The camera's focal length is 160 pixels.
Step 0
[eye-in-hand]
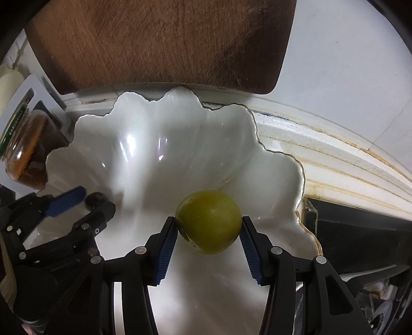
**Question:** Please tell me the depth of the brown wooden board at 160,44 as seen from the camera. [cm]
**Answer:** 7.1

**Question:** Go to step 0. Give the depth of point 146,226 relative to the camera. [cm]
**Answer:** 14.9

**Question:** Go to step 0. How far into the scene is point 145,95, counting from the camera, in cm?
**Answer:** 15.2

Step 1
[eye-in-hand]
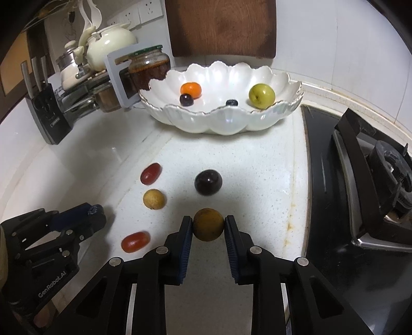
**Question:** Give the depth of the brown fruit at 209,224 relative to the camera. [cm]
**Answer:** 11.1

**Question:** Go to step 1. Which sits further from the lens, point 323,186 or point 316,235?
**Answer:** point 323,186

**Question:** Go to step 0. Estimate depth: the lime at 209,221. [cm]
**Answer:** 9.4

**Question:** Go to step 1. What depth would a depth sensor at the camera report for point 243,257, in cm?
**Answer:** 7.5

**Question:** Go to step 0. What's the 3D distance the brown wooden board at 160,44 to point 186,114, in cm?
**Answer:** 7.6

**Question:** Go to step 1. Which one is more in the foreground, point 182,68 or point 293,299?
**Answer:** point 293,299

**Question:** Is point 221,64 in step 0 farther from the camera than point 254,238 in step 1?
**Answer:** no

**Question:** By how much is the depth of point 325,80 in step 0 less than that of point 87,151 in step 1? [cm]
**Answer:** 17.7

